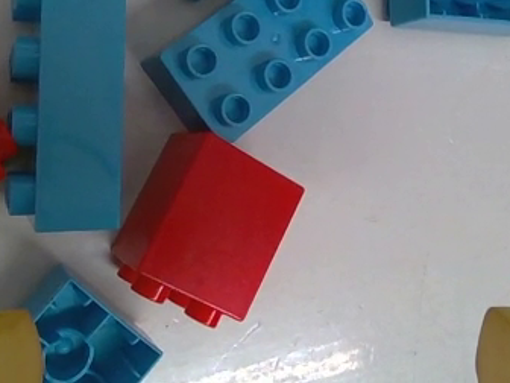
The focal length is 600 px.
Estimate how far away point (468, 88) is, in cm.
22.6
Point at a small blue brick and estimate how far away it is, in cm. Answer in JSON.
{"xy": [81, 362], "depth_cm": 14.9}
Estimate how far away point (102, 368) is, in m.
0.152
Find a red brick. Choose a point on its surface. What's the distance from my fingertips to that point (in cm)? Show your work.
Where the fingertips would meet: at (258, 340), depth ≈ 9.4 cm
Red brick: at (210, 225), depth ≈ 14.9 cm
Ahead = object depth - fingertip depth = 14.9 - 9.4 = 5.5 cm
Right of the fingertips ≈ -1.1 cm
Down from the fingertips ≈ -0.8 cm
Straight-line distance = √(ahead² + right² + down²) = √(5.5² + (-1.1)² + (-0.8)²) = 5.7 cm
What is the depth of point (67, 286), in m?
0.147
